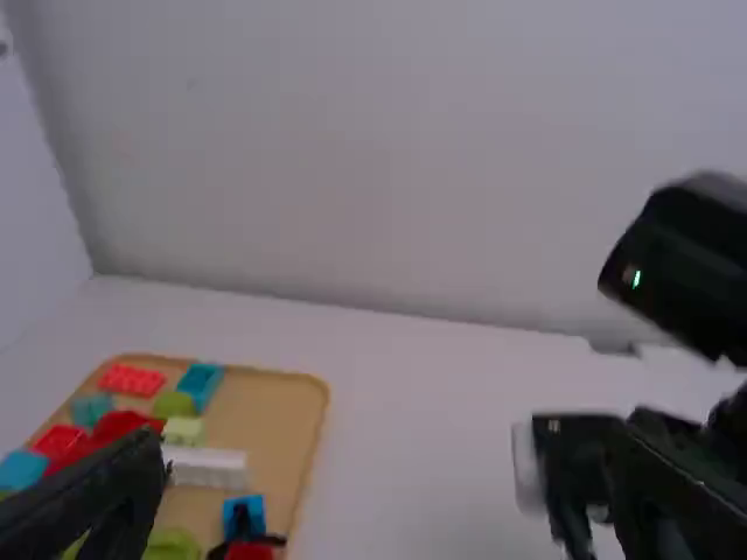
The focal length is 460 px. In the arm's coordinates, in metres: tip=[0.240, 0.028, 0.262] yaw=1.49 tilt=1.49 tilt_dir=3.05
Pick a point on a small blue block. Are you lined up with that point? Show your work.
Small blue block: pixel (21, 467)
Where the gripper would land if it went straight down: below the image
Offset right in the image ≈ -0.291 m
Offset up in the image ≈ 0.187 m
Image right, in the arm's axes = (cos(yaw), sin(yaw)) = (cos(1.49), sin(1.49)) = (0.081, 0.997)
Image up, in the arm's axes = (-sin(yaw), cos(yaw)) = (-0.997, 0.081)
Move = offset right * image right + offset up * image up = -0.291 * (0.081, 0.997) + 0.187 * (-0.997, 0.081) = (-0.210, -0.275) m
New position = tip + move = (0.240, 0.028) + (-0.210, -0.275) = (0.030, -0.247) m
Length of the move = sqrt((-0.210)^2 + (-0.275)^2) = 0.346 m
Lined up (within 0.02 m)? 0.346 >= 0.02, so no
